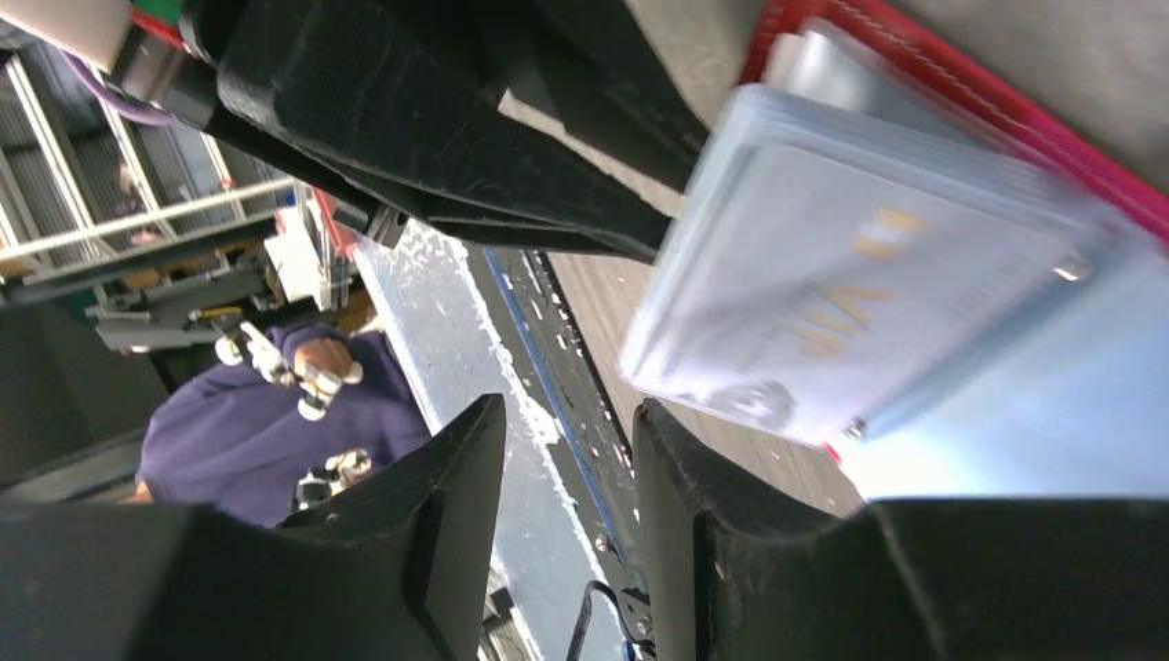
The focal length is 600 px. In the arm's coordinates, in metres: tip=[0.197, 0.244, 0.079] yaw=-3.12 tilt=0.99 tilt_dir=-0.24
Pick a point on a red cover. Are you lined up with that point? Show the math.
Red cover: pixel (1093, 165)
Spot straight below the gripper: (759, 318)
Offset right in the picture ~ 0.059 m
Offset up in the picture ~ 0.068 m
Picture right, in the arm's axes = (cos(yaw), sin(yaw)) = (cos(-3.12), sin(-3.12)) = (-1.000, -0.022)
Picture up, in the arm's axes = (-sin(yaw), cos(yaw)) = (0.022, -1.000)
Move = offset right * picture right + offset up * picture up = 0.059 * (-1.000, -0.022) + 0.068 * (0.022, -1.000) = (-0.058, -0.069) m
Goal = tip + move = (0.197, 0.244) + (-0.058, -0.069) = (0.139, 0.175) m
Distance to move = sqrt((-0.058)**2 + (-0.069)**2) = 0.090 m
Lined up (within 0.02 m)? 0.090 >= 0.02, so no
